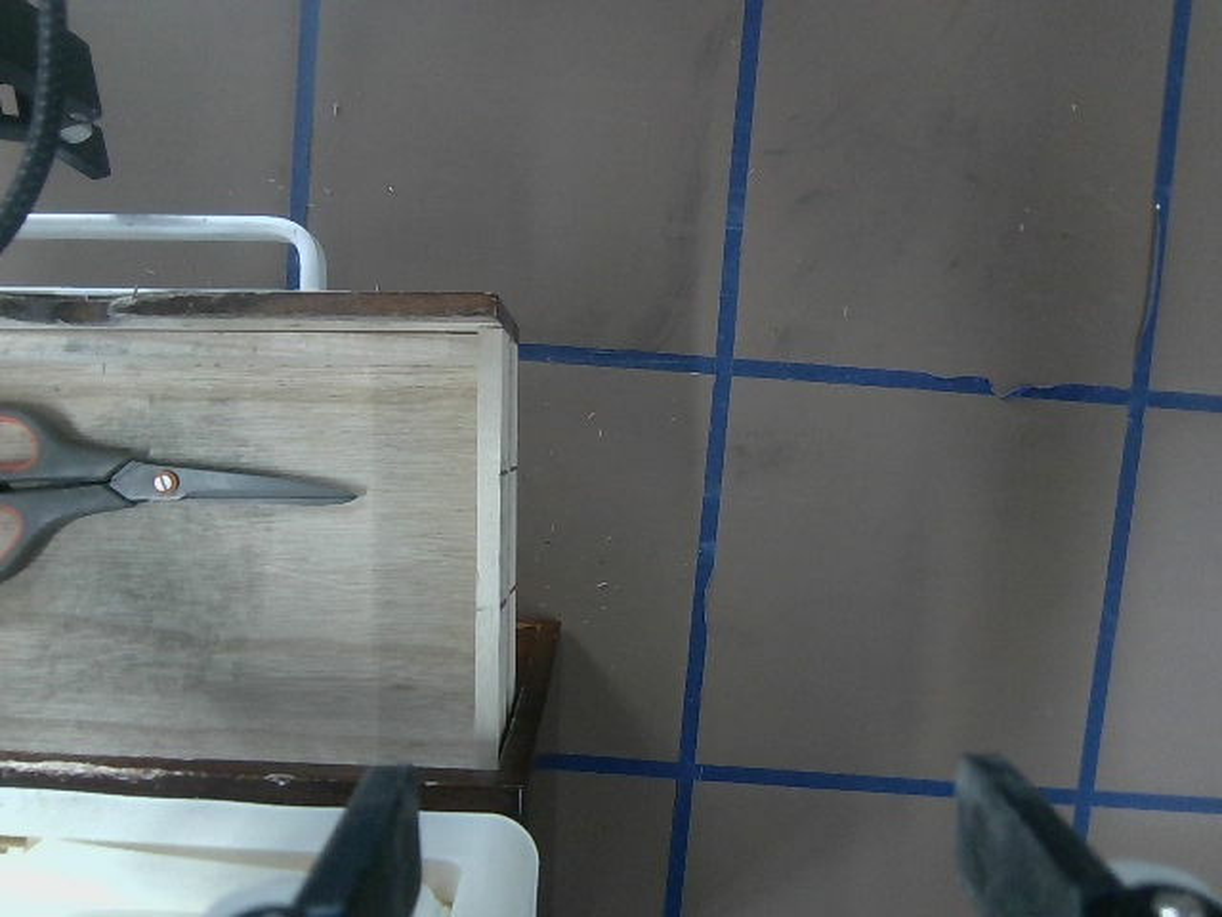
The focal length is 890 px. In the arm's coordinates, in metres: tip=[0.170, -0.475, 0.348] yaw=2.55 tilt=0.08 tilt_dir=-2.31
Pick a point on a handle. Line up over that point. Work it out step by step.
Handle: at (35, 514)
Spot straight below the gripper: (635, 546)
Offset right in the image ≈ -0.227 m
Offset up in the image ≈ 0.039 m
Image right, in the arm's axes = (cos(yaw), sin(yaw)) = (cos(2.55), sin(2.55)) = (-0.830, 0.558)
Image up, in the arm's axes = (-sin(yaw), cos(yaw)) = (-0.558, -0.830)
Move = offset right · image right + offset up · image up = -0.227 · (-0.830, 0.558) + 0.039 · (-0.558, -0.830) = (0.167, -0.159) m
Target = tip + move = (0.170, -0.475) + (0.167, -0.159) = (0.337, -0.634) m
Distance to move = √(0.167² + (-0.159)²) = 0.231 m
Lined up before the move (within 0.02 m)? 0.231 ≥ 0.02, so no
